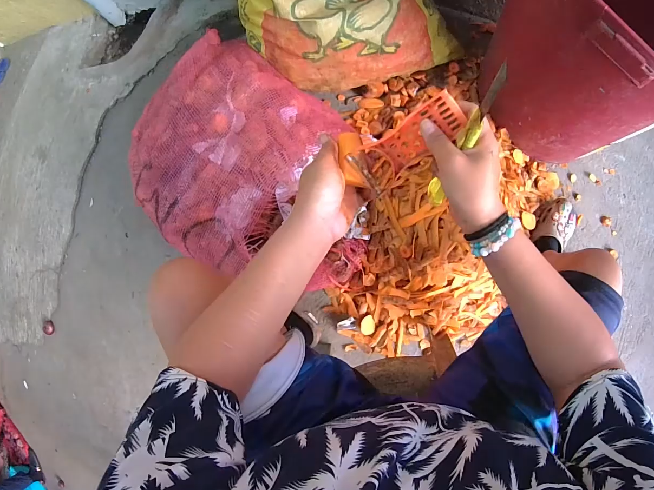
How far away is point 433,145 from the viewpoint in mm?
279

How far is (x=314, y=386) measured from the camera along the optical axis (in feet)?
1.238

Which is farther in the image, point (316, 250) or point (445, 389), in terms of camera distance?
point (445, 389)

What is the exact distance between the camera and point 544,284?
0.796ft

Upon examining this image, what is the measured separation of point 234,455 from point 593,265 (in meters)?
0.402

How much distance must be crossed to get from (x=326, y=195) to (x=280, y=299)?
0.346ft

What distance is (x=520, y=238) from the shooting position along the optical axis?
0.844 feet

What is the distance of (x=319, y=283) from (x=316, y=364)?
34.8 centimetres

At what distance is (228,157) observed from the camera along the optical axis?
0.643 metres

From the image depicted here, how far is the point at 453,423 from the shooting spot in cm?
27.5

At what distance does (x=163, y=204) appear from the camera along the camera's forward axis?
0.677 metres

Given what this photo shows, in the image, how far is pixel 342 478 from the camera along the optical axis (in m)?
0.177

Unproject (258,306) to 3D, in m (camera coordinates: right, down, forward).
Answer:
(-0.062, 0.055, 0.291)

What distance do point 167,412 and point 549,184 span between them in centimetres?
87.8

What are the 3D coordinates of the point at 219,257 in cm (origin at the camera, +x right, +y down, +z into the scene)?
(-23.9, 2.7, 71.4)

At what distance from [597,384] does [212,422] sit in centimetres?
32.0

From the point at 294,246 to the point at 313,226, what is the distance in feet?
0.082

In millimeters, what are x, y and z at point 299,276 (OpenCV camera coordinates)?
(-26, 29, 309)

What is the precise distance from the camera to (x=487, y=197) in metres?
0.259
